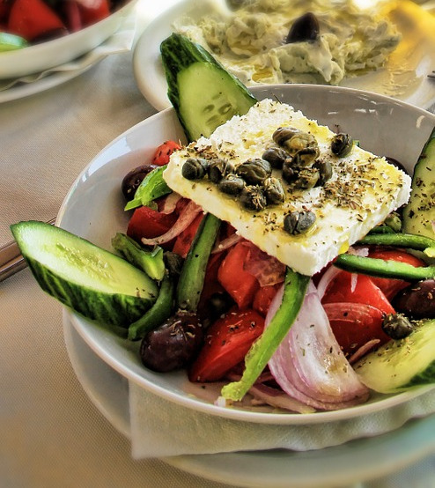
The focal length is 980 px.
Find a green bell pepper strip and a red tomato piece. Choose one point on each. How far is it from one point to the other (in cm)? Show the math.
Green bell pepper strip: at (270, 335), depth: about 35.7 cm
Red tomato piece: at (226, 344), depth: about 37.2 cm
Gap in the image plane: about 1.7 cm
Depth gap = 37.2 - 35.7 = 1.5 cm
Straight-line distance = sqrt(gap in the image plane^2 + depth gap^2) = sqrt(1.7^2 + 1.5^2) = 2.3 cm
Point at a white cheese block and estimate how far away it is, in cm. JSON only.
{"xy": [328, 202], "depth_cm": 38.5}
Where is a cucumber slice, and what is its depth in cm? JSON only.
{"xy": [84, 275], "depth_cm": 37.6}
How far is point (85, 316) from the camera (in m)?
0.371
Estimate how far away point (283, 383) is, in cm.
36.2
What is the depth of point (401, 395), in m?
0.346
